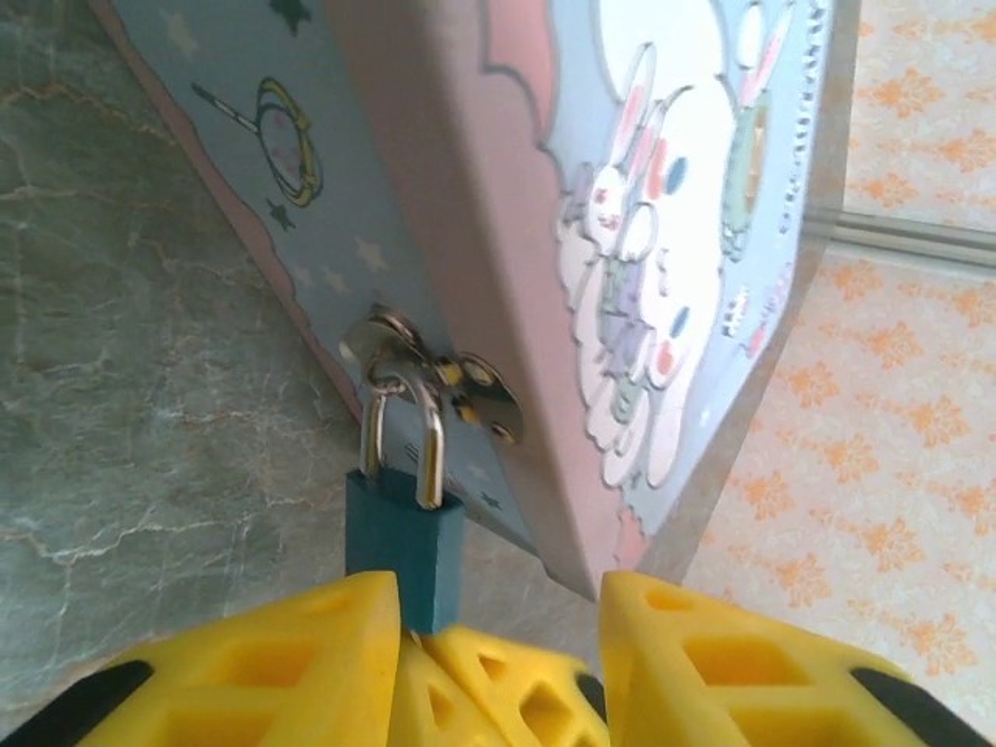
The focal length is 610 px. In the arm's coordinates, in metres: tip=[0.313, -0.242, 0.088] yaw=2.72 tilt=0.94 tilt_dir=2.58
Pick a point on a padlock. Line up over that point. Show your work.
Padlock: pixel (402, 537)
Where the gripper would land: (402, 543)
Error right in the image ≈ 0.001 m
Error up in the image ≈ -0.001 m
Image right, in the arm's axes = (cos(yaw), sin(yaw)) = (cos(2.72), sin(2.72)) = (-0.912, 0.409)
Image up, in the arm's axes = (-sin(yaw), cos(yaw)) = (-0.409, -0.912)
Move = error right * image right + error up * image up = 0.001 * (-0.912, 0.409) + (-0.001) * (-0.409, -0.912) = (-0.001, 0.001) m
Goal = tip + move = (0.313, -0.242) + (-0.001, 0.001) = (0.312, -0.241) m
Distance to move = sqrt((-0.001)^2 + 0.001^2) = 0.001 m
Lined up before moving (within 0.02 m)? 0.001 < 0.02, so yes
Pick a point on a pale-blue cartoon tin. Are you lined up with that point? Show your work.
Pale-blue cartoon tin: pixel (685, 234)
Where the gripper would land: (402, 543)
Error right in the image ≈ 0.063 m
Error up in the image ≈ 0.039 m
Image right, in the arm's axes = (cos(yaw), sin(yaw)) = (cos(2.72), sin(2.72)) = (-0.912, 0.409)
Image up, in the arm's axes = (-sin(yaw), cos(yaw)) = (-0.409, -0.912)
Move = error right * image right + error up * image up = 0.063 * (-0.912, 0.409) + 0.039 * (-0.409, -0.912) = (-0.073, -0.010) m
Goal = tip + move = (0.313, -0.242) + (-0.073, -0.010) = (0.240, -0.252) m
Distance to move = sqrt((-0.073)^2 + (-0.010)^2) = 0.074 m
Lined up (within 0.02 m)? 0.074 >= 0.02, so no
